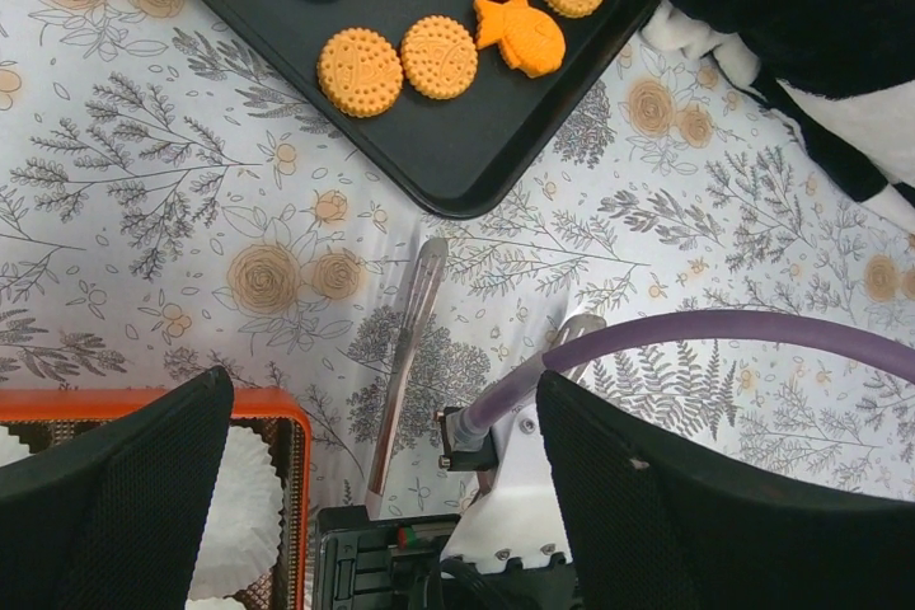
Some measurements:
Would a 12in advance of the TCP along its approach vector fall short of the black tray @ <456, 146>?

no

Sideways distance, fingertips to the black tray @ <456, 146>? Tell me briefly.

About 1.6in to the right.

